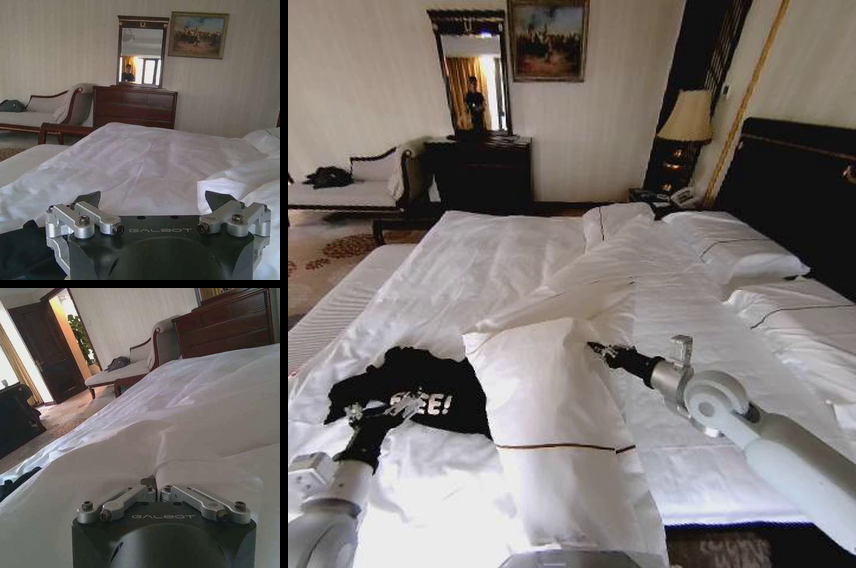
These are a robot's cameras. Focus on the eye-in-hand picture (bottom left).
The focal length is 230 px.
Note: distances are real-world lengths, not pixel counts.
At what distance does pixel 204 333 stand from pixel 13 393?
275.6 cm

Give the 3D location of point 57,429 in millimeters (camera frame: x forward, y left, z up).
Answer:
(3391, 1209, -22)

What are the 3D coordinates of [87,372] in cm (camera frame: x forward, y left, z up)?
(553.4, 125.7, 133.0)

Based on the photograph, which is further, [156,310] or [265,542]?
[156,310]

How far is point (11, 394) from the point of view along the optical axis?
3.278 metres

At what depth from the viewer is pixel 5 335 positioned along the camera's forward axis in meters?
4.766

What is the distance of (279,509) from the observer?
0.793ft

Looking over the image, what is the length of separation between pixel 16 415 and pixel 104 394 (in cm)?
154.9

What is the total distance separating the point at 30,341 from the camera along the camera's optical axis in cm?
455.1

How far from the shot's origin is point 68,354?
5.070m

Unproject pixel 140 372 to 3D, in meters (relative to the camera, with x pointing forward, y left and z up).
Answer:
(3.349, -0.005, 0.815)

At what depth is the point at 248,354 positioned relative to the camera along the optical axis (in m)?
1.211

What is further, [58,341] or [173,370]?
[58,341]

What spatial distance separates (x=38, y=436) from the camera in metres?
3.416

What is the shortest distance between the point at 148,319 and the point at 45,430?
239.9 cm

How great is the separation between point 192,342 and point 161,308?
0.901 m

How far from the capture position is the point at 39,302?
463.0 cm

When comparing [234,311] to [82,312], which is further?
[82,312]

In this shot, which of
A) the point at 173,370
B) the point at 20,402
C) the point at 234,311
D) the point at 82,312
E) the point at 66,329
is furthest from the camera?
the point at 66,329

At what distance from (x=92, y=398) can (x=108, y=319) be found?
4.688 feet

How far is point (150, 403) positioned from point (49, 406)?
460.7cm

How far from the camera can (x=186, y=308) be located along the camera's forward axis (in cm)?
323.6

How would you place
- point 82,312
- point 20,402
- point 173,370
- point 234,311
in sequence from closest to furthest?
point 173,370 → point 234,311 → point 20,402 → point 82,312
